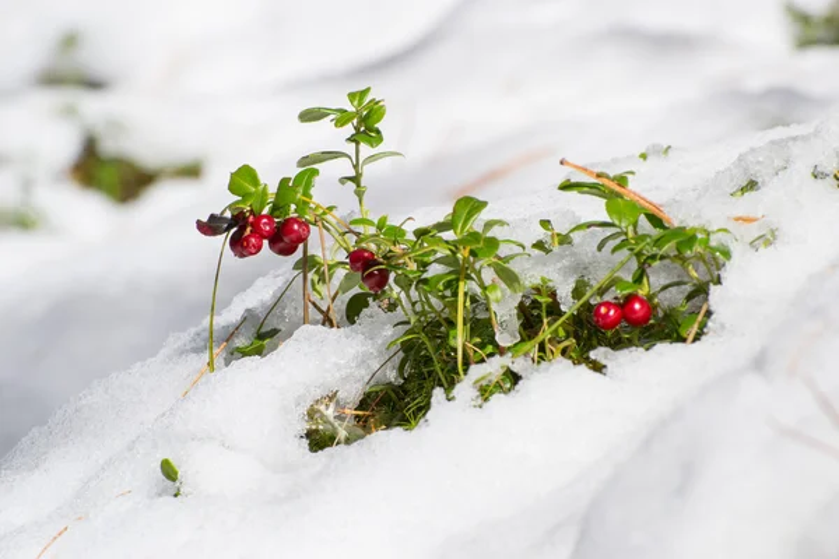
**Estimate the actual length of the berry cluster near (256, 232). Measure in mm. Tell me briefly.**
Best guess, 31 mm.

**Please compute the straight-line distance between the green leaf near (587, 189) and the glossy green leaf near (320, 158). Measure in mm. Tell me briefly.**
It comes to 81 mm.

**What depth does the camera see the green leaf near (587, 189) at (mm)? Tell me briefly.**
About 401 mm from the camera.

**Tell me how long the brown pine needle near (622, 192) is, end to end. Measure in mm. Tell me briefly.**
It measures roughly 35 mm.

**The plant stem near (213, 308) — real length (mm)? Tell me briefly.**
It's 42 mm long.

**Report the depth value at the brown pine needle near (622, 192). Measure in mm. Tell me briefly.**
About 396 mm from the camera.

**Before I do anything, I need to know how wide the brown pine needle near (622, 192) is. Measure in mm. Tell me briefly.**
Just about 2 mm.

